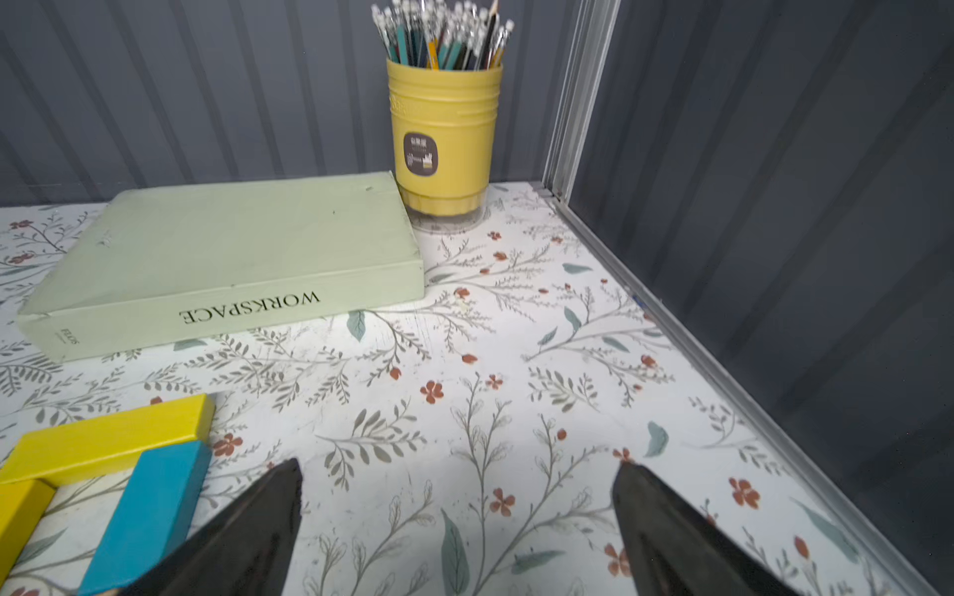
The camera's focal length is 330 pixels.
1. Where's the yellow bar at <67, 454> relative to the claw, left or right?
left
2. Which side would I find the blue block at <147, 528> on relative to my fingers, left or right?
left
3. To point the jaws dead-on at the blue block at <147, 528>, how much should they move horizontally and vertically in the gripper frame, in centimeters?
left 15.0 cm / down 7.6 cm
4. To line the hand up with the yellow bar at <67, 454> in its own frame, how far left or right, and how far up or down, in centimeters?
left 21.4 cm / down 6.5 cm
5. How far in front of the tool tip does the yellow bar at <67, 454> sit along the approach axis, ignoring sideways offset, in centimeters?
6.0 cm
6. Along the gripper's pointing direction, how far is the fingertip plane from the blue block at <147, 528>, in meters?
0.031 m
